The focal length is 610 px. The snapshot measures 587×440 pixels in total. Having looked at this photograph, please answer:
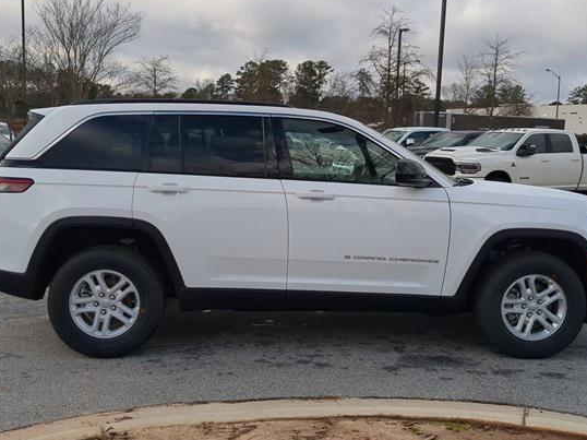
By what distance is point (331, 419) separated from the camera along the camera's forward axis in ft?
11.6

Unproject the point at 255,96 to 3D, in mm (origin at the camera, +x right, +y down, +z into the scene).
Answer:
(-1767, -5798, 28829)

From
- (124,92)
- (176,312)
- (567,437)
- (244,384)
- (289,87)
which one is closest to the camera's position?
(567,437)

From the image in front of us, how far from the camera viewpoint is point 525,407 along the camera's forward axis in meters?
3.79

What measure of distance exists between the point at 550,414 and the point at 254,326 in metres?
2.54

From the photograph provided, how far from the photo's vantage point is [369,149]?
15.2 feet

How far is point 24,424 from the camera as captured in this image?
3532 mm

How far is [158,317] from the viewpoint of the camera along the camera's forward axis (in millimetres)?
4501

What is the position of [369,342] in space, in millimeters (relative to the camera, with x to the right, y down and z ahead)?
(619, 997, 5013)

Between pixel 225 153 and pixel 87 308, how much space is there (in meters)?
1.50

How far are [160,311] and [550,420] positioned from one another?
2682 mm

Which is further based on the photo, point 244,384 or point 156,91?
point 156,91

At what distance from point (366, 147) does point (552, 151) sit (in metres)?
10.2

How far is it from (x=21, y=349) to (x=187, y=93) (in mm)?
29290

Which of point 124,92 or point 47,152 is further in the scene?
point 124,92

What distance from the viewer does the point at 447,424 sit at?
3.52 m

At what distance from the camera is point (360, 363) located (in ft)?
14.9

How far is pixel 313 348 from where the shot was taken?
484cm

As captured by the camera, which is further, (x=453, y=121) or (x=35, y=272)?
(x=453, y=121)

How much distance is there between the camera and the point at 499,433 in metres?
3.41

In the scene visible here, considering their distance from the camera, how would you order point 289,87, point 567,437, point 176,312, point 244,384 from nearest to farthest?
point 567,437, point 244,384, point 176,312, point 289,87

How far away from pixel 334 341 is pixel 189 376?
1.31 m

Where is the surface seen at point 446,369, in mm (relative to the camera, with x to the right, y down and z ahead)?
(1113, 1085, 4449)
